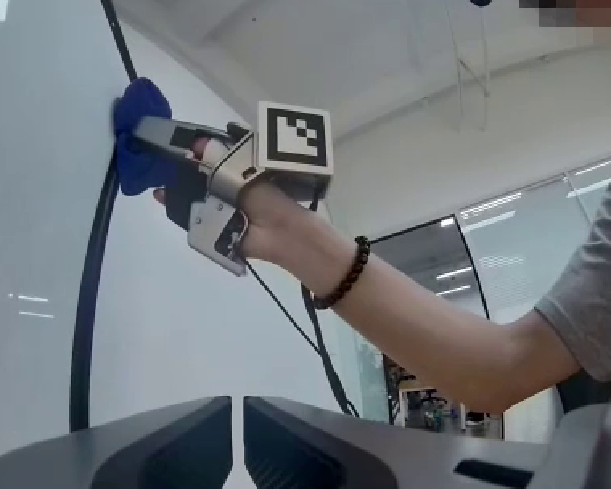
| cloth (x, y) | (x=145, y=103) |
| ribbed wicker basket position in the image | not in view |
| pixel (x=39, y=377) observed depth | 7.2in |
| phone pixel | not in view |
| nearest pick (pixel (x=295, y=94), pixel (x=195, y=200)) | pixel (x=195, y=200) |
